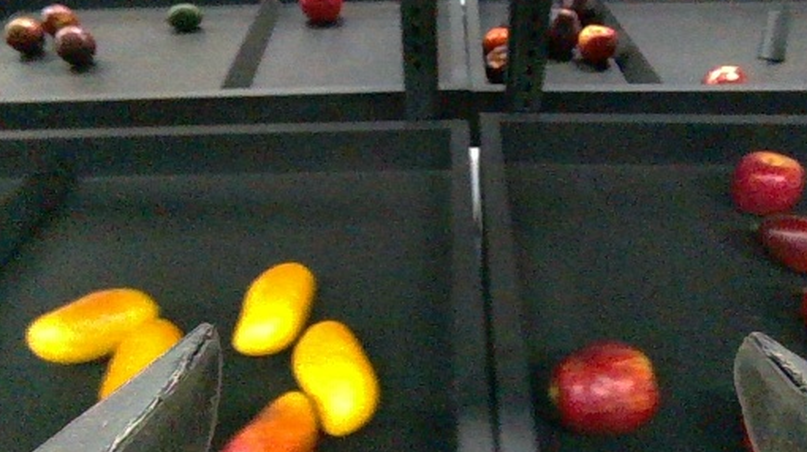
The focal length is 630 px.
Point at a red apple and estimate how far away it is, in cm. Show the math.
Location: (603, 389)
Opposite edges: (549, 387), (657, 387)
Span in pixels = 657 - 549 = 108 px
True span ≈ 8.8 cm
Distance = focal length · true span / span in pixels = 630 · 8.8 / 108 = 51.3 cm
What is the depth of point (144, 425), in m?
0.076
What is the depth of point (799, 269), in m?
0.715
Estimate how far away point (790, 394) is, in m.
0.086
